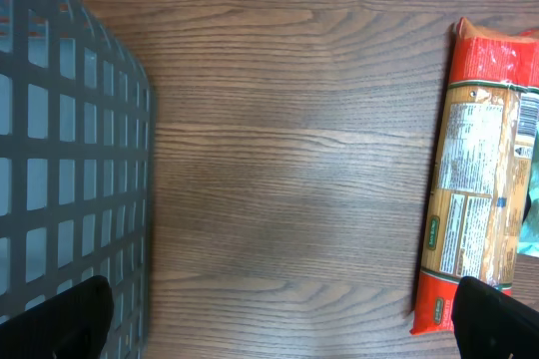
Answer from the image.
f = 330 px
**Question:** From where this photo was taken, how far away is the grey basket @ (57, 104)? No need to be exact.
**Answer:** 8 inches

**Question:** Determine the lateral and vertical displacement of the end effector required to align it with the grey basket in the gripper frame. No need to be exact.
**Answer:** 5 inches to the left, then 1 inch up

